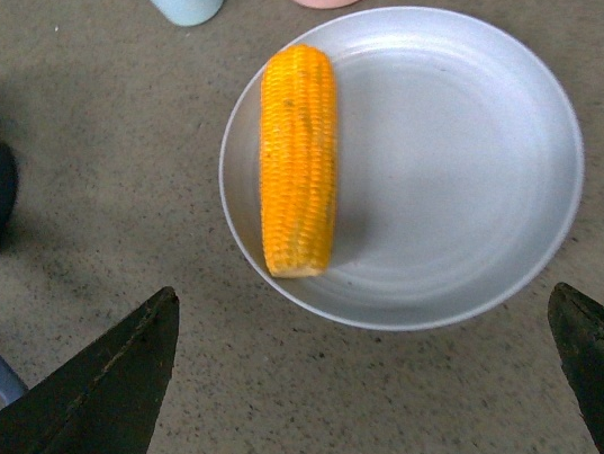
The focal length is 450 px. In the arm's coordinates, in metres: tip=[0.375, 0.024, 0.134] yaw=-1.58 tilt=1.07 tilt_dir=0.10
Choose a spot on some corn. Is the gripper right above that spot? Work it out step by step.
Corn: pixel (298, 118)
Going straight down, the gripper lands at: (394, 395)
Error right in the picture ~ -0.046 m
Error up in the picture ~ 0.150 m
Picture right, in the arm's axes = (cos(yaw), sin(yaw)) = (cos(-1.58), sin(-1.58)) = (-0.009, -1.000)
Picture up, in the arm's axes = (-sin(yaw), cos(yaw)) = (1.000, -0.009)
Move = error right * picture right + error up * picture up = -0.046 * (-0.009, -1.000) + 0.150 * (1.000, -0.009) = (0.150, 0.045) m
Target = tip + move = (0.375, 0.024) + (0.150, 0.045) = (0.525, 0.069) m
Distance to move = sqrt(0.150**2 + 0.045**2) = 0.157 m
Lined up (within 0.02 m)? 0.157 >= 0.02, so no
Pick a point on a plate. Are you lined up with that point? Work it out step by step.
Plate: pixel (461, 141)
Going straight down, the gripper lands at: (394, 395)
Error right in the picture ~ 0.055 m
Error up in the picture ~ 0.153 m
Picture right, in the arm's axes = (cos(yaw), sin(yaw)) = (cos(-1.58), sin(-1.58)) = (-0.009, -1.000)
Picture up, in the arm's axes = (-sin(yaw), cos(yaw)) = (1.000, -0.009)
Move = error right * picture right + error up * picture up = 0.055 * (-0.009, -1.000) + 0.153 * (1.000, -0.009) = (0.153, -0.056) m
Target = tip + move = (0.375, 0.024) + (0.153, -0.056) = (0.528, -0.032) m
Distance to move = sqrt(0.153**2 + (-0.056)**2) = 0.163 m
Lined up (within 0.02 m)? 0.163 >= 0.02, so no
